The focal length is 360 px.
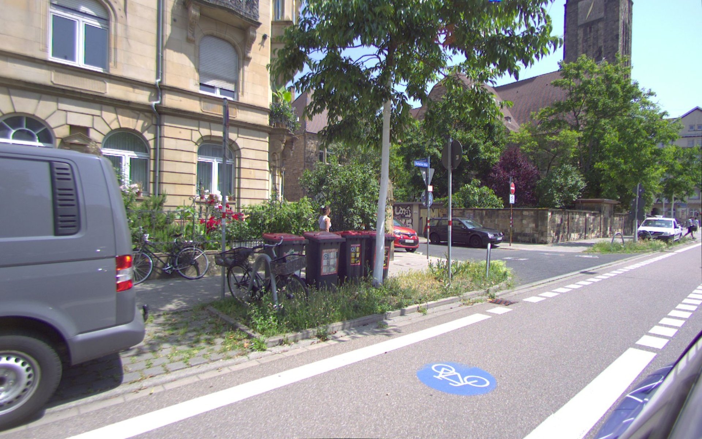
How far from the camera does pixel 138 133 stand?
40.5 feet

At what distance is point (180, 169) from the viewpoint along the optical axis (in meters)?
12.8

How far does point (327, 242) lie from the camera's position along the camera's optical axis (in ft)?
20.7

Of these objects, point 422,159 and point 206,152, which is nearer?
point 422,159

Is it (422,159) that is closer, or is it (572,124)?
(422,159)

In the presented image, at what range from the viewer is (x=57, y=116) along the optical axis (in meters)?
10.8

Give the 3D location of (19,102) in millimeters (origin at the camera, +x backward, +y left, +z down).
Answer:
(-10214, 9205, -3041)

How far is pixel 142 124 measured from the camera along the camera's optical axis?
12.2 m

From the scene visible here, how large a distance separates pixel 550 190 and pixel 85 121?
26.7 m

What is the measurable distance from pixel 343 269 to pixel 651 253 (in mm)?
15724

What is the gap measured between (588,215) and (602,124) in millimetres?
14483

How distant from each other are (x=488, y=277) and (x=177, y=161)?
1073 cm

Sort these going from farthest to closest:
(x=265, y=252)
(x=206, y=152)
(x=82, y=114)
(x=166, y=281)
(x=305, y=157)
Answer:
(x=305, y=157) → (x=206, y=152) → (x=82, y=114) → (x=166, y=281) → (x=265, y=252)

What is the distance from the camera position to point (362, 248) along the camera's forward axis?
690 cm

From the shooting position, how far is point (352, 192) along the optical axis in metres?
10.4

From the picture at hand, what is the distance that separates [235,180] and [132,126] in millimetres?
3867

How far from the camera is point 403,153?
104 feet

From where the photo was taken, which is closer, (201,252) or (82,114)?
(201,252)

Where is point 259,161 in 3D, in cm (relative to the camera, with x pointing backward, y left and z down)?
(-1476, 354, -209)

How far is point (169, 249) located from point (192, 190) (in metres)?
5.92

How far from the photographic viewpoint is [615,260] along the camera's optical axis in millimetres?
12676

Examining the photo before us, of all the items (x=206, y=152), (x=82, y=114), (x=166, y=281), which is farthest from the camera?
(x=206, y=152)

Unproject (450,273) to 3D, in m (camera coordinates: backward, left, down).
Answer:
(-8.34, -2.41, 1.29)
